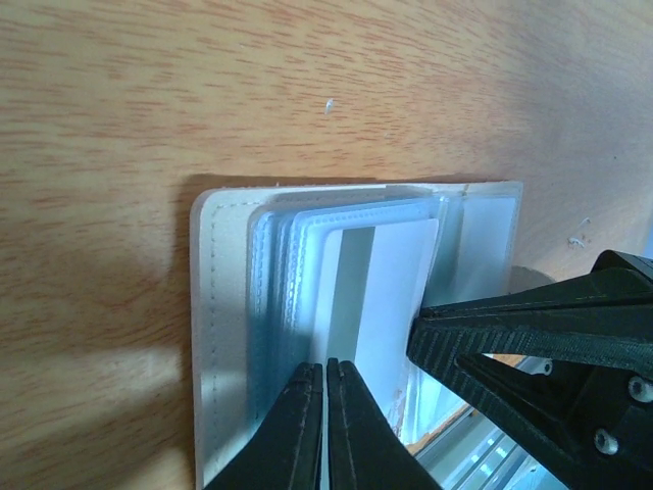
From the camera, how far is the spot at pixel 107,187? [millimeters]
Approximately 66 mm.
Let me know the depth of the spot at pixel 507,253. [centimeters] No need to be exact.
Roughly 18 cm from the viewpoint.
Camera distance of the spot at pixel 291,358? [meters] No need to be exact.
Around 0.09 m.
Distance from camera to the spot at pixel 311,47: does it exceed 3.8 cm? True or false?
true
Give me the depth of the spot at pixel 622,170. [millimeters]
Approximately 335 mm.
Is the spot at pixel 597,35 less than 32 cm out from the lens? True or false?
true
